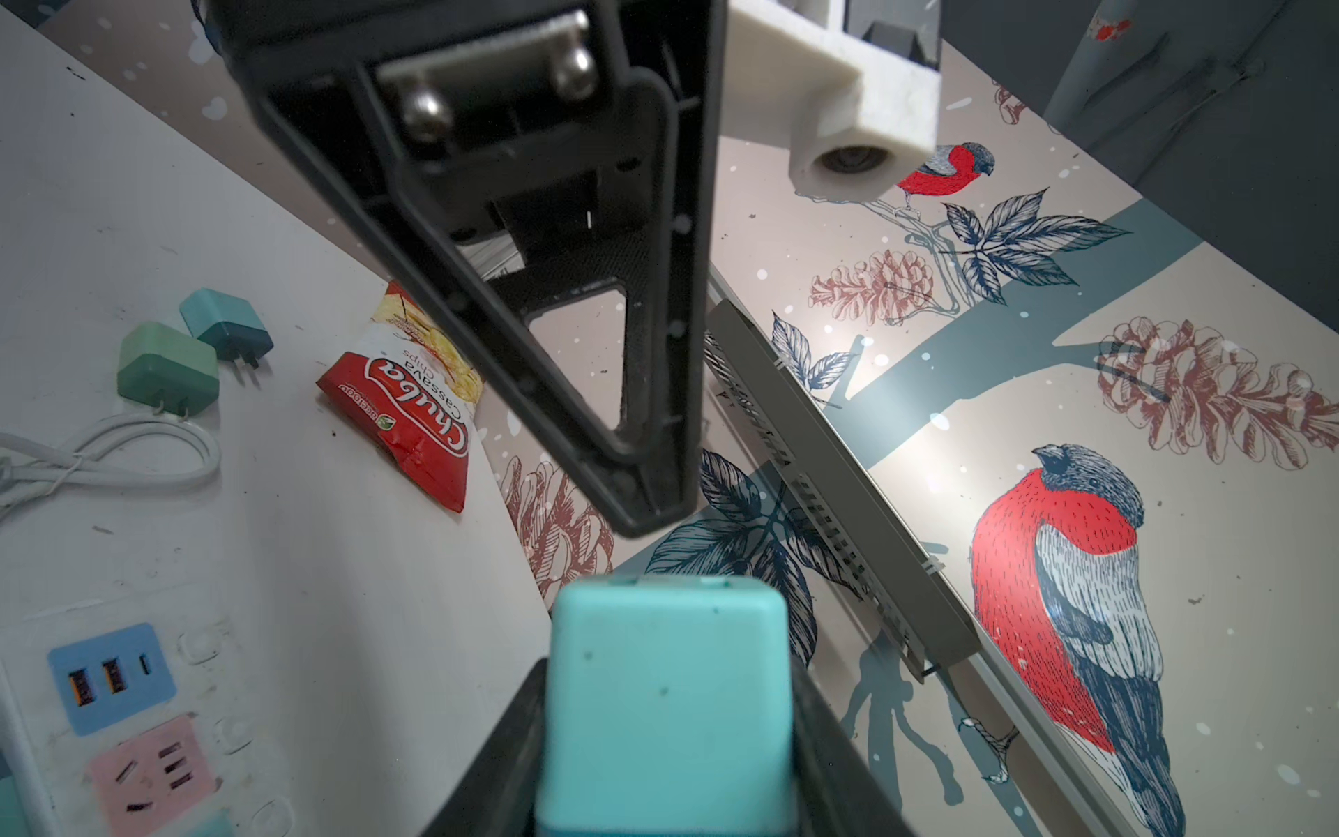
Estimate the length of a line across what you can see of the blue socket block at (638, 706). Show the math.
Actual size ~ 3.9 cm
Opposite edges: (545, 706), (791, 706)
Size in pixels = 791 - 545 = 246 px
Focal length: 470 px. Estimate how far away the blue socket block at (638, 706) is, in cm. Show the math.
Depth = focal length * actual size / size in pixels = 470 * 3.9 / 246 = 7.5 cm
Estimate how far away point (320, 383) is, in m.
0.425
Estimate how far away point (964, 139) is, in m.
0.710
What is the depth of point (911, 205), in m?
0.699
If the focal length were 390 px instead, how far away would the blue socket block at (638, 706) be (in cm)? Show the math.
Depth = focal length * actual size / size in pixels = 390 * 3.9 / 246 = 6.2 cm
